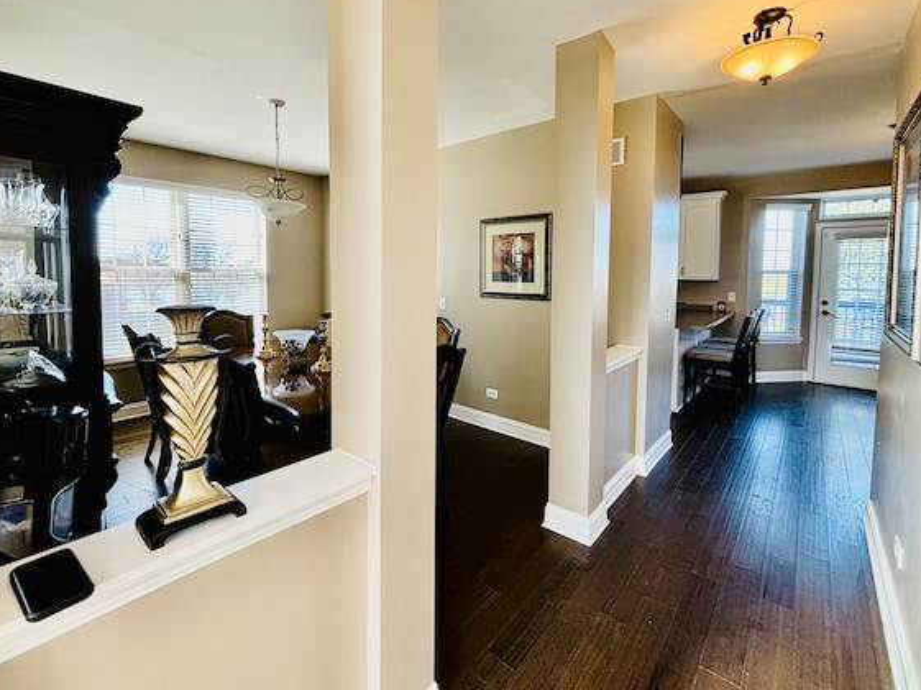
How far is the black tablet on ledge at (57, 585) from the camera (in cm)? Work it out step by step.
Edges: (16, 600), (85, 568)
True size ≈ 13.4 cm
Size in pixels = √((85 − 16)² + (600 − 568)²) = 76 px
Focal length ≈ 440 px
Distance = focal length × true size / size in pixels = 440 × 13.4 / 76 = 77.6 cm
